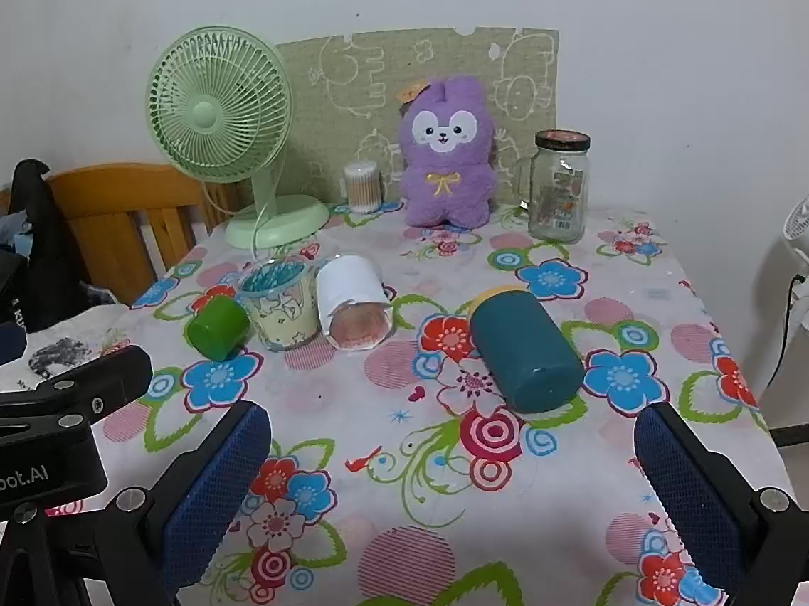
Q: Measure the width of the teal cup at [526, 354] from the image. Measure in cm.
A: 6 cm
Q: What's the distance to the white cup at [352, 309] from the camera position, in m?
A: 0.38 m
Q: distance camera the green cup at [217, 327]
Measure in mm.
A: 369 mm
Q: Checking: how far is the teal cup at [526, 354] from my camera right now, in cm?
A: 32 cm
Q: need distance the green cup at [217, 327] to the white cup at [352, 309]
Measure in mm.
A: 134 mm
